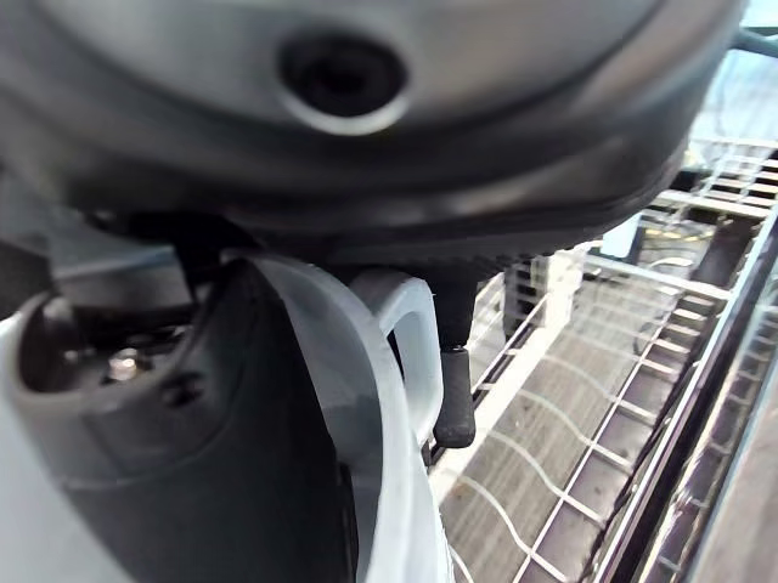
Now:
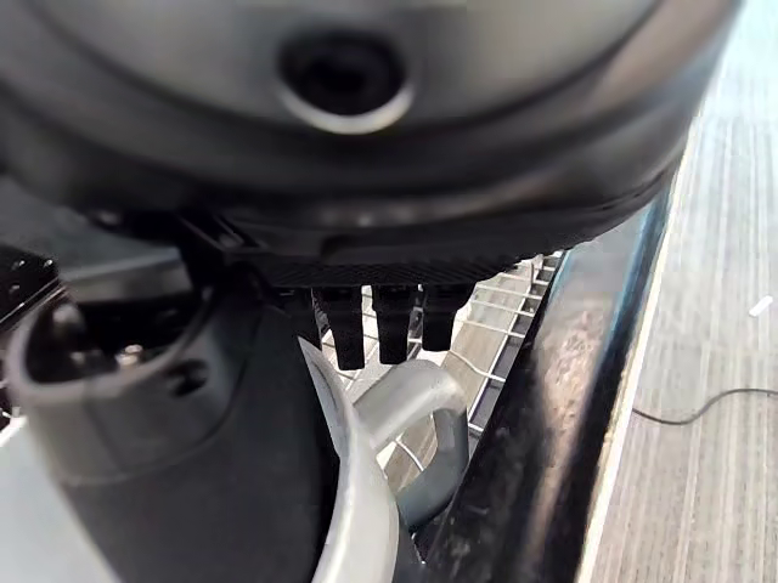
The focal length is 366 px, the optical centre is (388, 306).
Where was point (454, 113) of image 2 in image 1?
on the gripper
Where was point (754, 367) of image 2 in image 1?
out of view
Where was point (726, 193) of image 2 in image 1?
out of view
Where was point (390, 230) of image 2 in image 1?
on the gripper
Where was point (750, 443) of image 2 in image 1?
out of view
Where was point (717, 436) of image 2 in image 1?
out of view
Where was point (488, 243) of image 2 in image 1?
on the gripper
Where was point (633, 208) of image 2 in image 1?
on the gripper
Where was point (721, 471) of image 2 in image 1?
out of view
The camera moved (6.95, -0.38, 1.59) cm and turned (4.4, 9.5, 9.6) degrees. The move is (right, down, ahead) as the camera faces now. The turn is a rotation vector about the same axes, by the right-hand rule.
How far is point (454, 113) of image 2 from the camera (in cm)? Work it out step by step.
Match in image 1: it moves with the camera, so can't triangulate
Depth ≈ 4.6 cm
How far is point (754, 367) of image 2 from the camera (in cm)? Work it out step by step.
Match in image 1: out of view, so can't triangulate
Depth ≈ 70.1 cm
